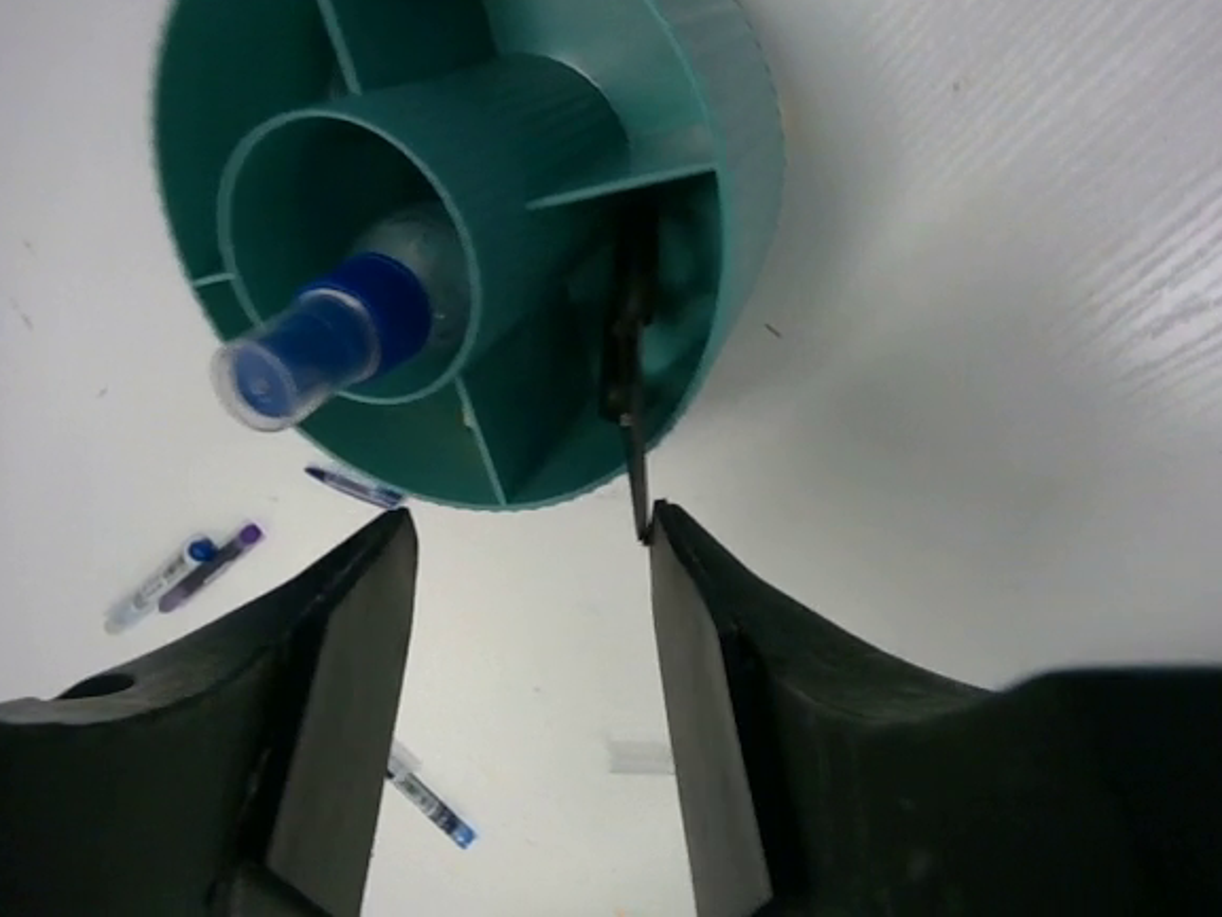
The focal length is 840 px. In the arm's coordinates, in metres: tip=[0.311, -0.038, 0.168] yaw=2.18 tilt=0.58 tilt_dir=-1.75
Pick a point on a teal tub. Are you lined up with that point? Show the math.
Teal tub: pixel (473, 198)
Going straight down, the gripper lands at: (638, 399)
Offset right in the image ≈ -0.024 m
Offset up in the image ≈ 0.050 m
Image right, in the arm's axes = (cos(yaw), sin(yaw)) = (cos(2.18), sin(2.18)) = (-0.572, 0.820)
Image up, in the arm's axes = (-sin(yaw), cos(yaw)) = (-0.820, -0.572)
Move = offset right · image right + offset up · image up = -0.024 · (-0.572, 0.820) + 0.050 · (-0.820, -0.572) = (-0.027, -0.048) m
Goal = tip + move = (0.311, -0.038) + (-0.027, -0.048) = (0.284, -0.086) m
Length of the move = √((-0.027)² + (-0.048)²) = 0.055 m
Lined up (within 0.02 m)? 0.055 ≥ 0.02, so no
